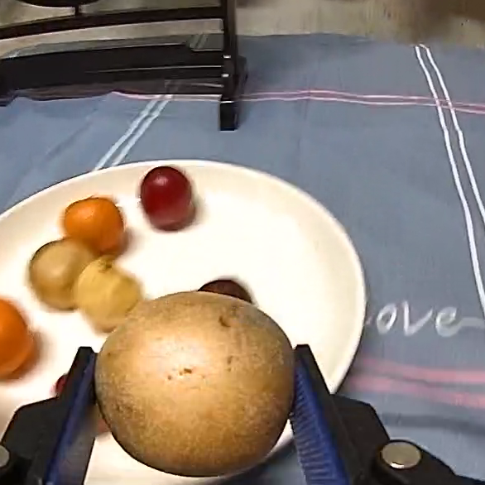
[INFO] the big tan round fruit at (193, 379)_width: 4.2 cm
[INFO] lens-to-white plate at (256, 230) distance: 34.0 cm
